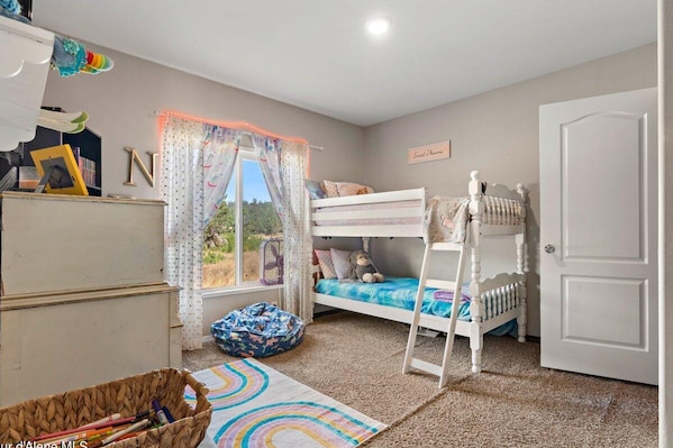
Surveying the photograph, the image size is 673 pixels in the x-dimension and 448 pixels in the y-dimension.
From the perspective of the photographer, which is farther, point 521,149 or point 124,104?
point 521,149

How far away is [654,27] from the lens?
2462 millimetres

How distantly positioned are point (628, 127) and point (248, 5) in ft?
8.82

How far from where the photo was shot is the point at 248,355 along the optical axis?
2.90 m

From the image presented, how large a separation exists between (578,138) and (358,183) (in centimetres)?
269

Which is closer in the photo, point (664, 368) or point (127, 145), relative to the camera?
point (664, 368)

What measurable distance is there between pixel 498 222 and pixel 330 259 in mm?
1972

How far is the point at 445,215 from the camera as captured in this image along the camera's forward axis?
2721 millimetres

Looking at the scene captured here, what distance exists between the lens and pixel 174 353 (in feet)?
4.13

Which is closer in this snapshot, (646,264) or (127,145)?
(646,264)

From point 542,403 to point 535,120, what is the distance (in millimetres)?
2480

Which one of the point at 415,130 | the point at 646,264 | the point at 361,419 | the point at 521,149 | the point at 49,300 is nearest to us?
the point at 49,300

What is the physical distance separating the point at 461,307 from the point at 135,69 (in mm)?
3359

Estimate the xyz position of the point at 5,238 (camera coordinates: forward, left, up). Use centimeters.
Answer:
(102, 100, -4)

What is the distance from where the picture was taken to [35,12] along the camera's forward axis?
2276 mm

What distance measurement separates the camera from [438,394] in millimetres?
2217

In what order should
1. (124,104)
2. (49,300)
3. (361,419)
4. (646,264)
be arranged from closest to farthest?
1. (49,300)
2. (361,419)
3. (646,264)
4. (124,104)

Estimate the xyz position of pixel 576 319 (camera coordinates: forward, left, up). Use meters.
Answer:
(2.53, -1.77, -0.70)

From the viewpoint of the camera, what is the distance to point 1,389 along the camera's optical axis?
3.19 feet

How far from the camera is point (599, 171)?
2.48 metres

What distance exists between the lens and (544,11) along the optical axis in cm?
230

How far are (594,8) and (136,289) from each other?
3.10 metres

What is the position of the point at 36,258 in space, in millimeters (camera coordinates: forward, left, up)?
(1066, 947, -110)
